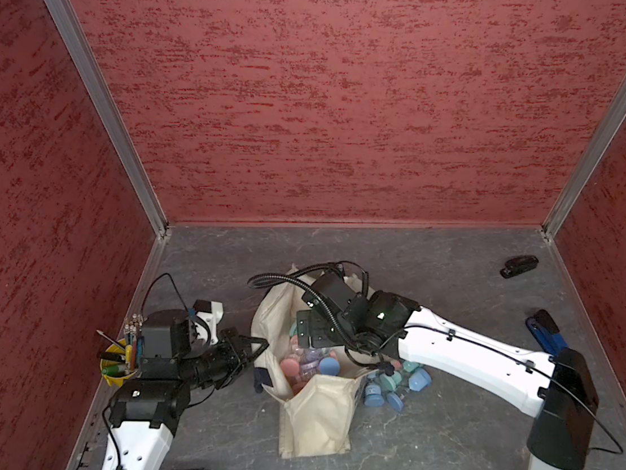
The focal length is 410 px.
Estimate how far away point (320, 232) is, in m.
1.220
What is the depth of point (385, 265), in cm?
114.8
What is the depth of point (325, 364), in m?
0.843
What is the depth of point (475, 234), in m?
1.220
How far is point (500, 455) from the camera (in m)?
0.832
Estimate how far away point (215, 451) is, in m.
0.829
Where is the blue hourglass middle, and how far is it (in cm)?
(420, 379), 90.1 cm
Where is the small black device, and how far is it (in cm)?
(515, 266), 110.0 cm
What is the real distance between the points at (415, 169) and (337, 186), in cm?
21.8
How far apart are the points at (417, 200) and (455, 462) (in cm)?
69.1
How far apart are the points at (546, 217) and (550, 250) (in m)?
0.102
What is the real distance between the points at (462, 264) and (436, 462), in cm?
53.7
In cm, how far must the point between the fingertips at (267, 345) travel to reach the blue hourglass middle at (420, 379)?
36.1
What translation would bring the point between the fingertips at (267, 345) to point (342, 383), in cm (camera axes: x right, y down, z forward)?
13.7, 5.1, -6.2
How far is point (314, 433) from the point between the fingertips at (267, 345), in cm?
21.7
